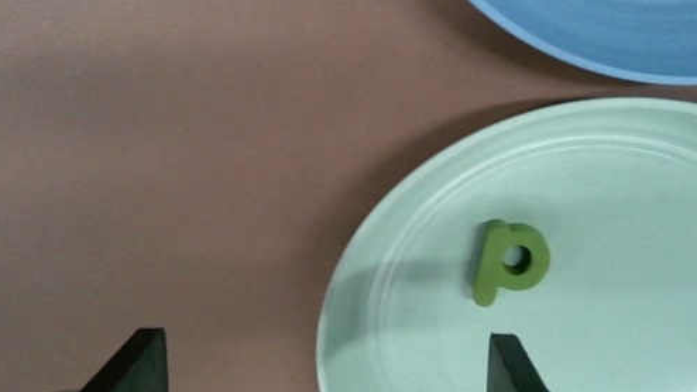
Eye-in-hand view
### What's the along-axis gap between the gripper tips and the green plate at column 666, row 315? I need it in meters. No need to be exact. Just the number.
0.04

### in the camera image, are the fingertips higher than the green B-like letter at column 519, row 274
no

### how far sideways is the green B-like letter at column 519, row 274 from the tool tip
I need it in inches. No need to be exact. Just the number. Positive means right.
+3

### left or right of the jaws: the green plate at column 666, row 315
right

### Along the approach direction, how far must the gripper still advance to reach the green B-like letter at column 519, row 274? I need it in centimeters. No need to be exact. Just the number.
4

